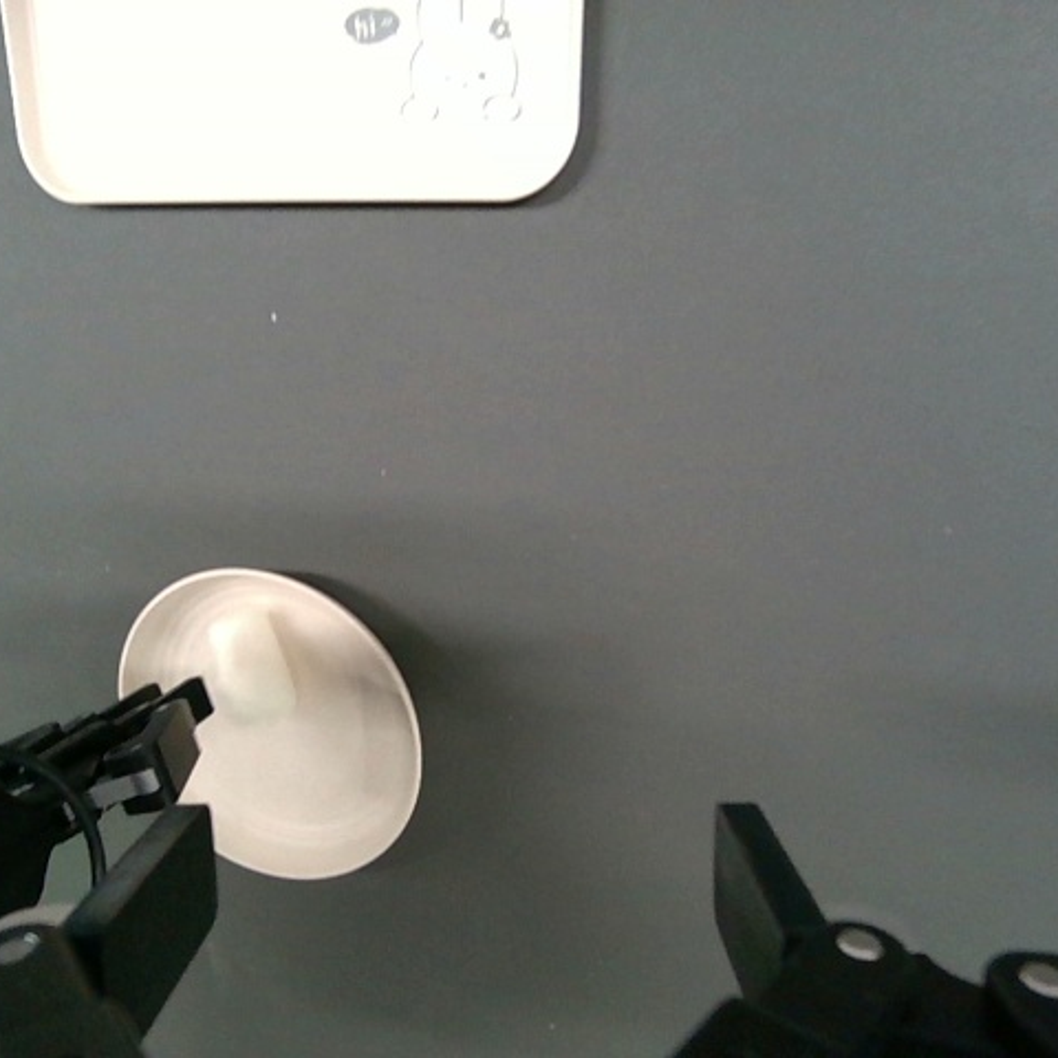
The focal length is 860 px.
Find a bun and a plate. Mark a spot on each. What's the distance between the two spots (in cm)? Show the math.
Bun: at (252, 664), depth: about 51.0 cm
Plate: at (311, 785), depth: about 52.4 cm
Gap in the image plane: about 8.3 cm
Depth gap = 52.4 - 51.0 = 1.4 cm
Straight-line distance = sqrt(gap in the image plane^2 + depth gap^2) = sqrt(8.3^2 + 1.4^2) = 8.4 cm
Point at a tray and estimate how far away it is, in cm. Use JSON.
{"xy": [289, 100], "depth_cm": 41.9}
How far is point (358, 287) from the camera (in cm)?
43.8
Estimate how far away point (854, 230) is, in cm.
37.3
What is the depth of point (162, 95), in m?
0.435
